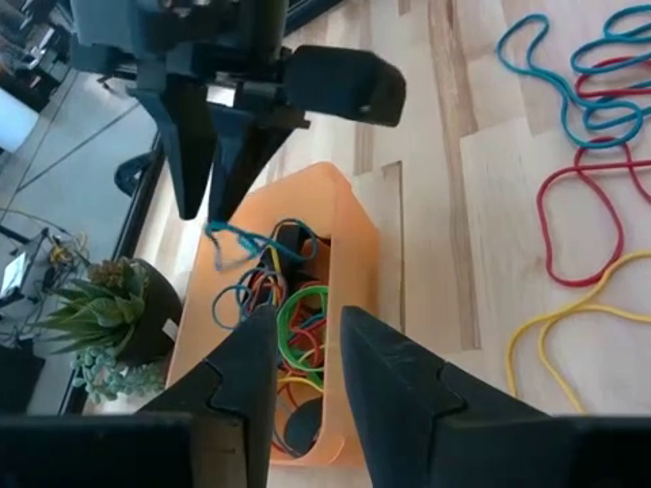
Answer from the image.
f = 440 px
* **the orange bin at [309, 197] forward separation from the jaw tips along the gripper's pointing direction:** 8.4 inches
